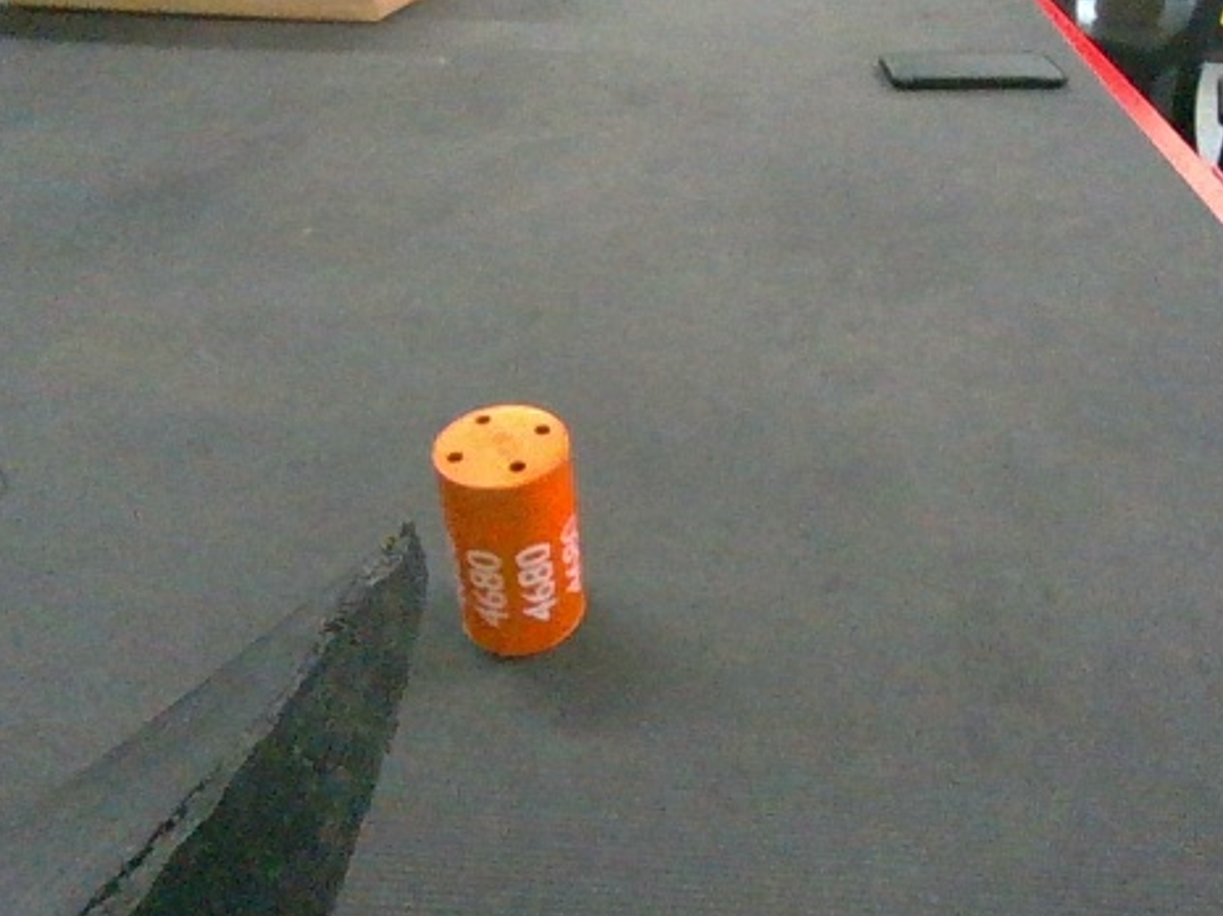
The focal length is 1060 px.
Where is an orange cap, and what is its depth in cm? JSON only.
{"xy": [508, 533], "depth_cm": 34.5}
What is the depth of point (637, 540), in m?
0.43
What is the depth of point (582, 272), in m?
0.65
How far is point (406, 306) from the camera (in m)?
0.60
